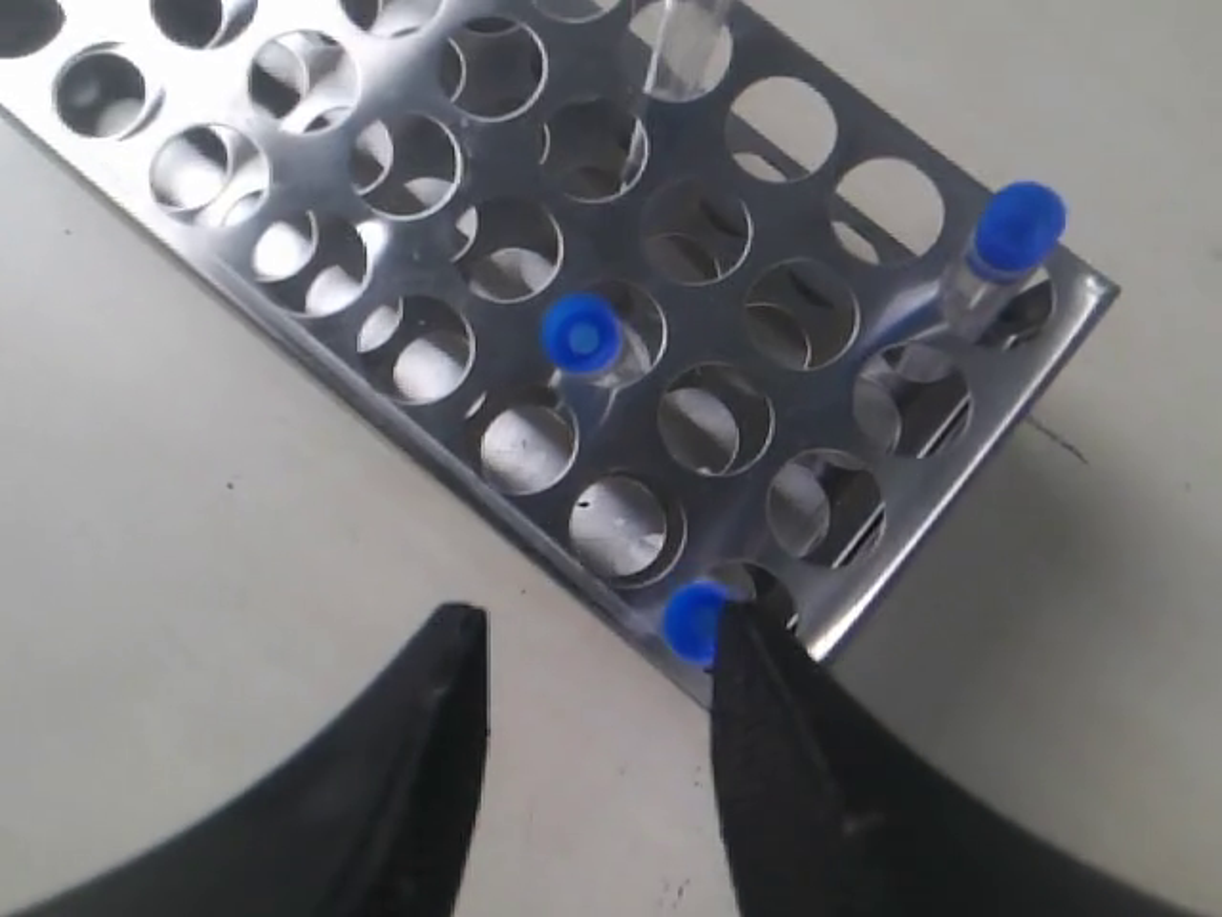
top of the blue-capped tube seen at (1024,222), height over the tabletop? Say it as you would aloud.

twelve centimetres

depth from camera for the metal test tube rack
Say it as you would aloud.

eighteen centimetres

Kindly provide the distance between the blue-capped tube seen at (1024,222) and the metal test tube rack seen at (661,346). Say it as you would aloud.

six centimetres

